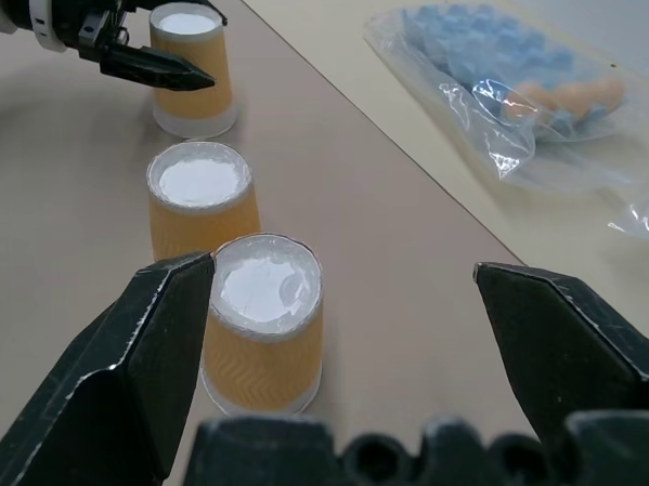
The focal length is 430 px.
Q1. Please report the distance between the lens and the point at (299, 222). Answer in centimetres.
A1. 32.7 cm

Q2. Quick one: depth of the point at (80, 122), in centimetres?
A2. 36.3 cm

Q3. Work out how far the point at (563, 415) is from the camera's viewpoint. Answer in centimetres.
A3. 7.2 cm

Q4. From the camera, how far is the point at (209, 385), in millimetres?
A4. 227 mm

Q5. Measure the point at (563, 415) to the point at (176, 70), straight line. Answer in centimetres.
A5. 31.6 cm

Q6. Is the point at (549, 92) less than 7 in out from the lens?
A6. No

